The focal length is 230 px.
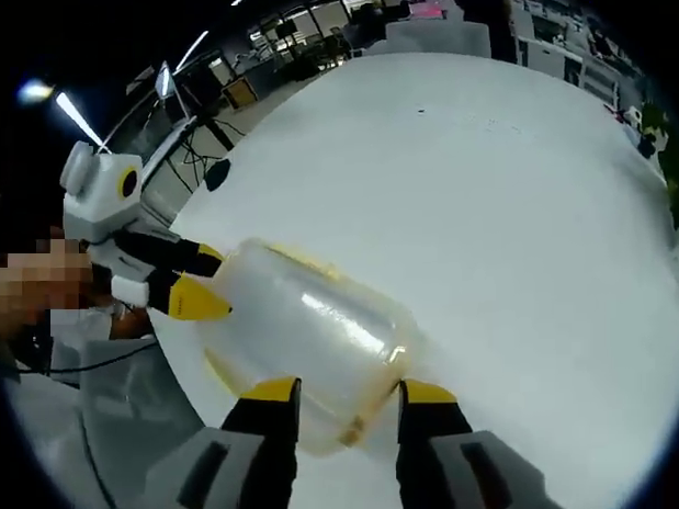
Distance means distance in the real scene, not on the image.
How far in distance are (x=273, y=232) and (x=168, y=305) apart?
0.196m

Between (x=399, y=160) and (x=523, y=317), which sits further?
(x=399, y=160)

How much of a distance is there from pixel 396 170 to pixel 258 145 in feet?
1.268

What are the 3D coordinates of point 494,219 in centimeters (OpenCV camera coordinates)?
(16.0, -3.8, 20.0)

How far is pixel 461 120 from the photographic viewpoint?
11.75 inches

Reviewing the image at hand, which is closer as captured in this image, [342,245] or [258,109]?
[342,245]

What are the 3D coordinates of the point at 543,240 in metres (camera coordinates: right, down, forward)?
(0.207, -0.017, 0.167)

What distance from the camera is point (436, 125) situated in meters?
0.308

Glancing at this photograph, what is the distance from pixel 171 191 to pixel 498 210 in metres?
3.183

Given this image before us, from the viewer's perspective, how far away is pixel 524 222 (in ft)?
0.606

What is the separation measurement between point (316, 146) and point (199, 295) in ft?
1.110

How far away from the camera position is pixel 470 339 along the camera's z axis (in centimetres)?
15.9

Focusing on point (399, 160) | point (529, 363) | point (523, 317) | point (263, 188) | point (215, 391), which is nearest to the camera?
point (529, 363)

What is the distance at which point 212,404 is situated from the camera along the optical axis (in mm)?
209

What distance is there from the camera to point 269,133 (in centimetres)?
52.0

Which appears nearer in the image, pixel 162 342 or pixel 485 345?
pixel 485 345

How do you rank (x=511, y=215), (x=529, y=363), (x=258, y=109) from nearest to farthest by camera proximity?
(x=529, y=363) → (x=511, y=215) → (x=258, y=109)

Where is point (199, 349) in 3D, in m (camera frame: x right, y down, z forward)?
(-0.196, 0.128, 0.258)

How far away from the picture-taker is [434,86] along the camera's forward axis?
39.2 centimetres

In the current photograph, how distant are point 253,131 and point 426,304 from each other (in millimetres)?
664

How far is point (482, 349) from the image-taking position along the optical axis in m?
0.151

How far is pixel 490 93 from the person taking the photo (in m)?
0.321
